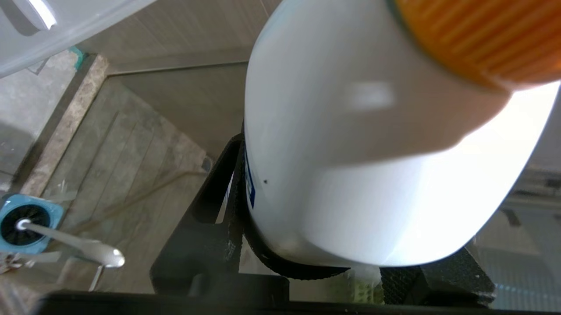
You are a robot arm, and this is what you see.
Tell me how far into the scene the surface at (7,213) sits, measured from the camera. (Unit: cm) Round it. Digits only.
47
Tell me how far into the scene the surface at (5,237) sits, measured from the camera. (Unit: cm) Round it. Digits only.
46
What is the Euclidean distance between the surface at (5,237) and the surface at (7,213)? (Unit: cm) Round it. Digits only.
4
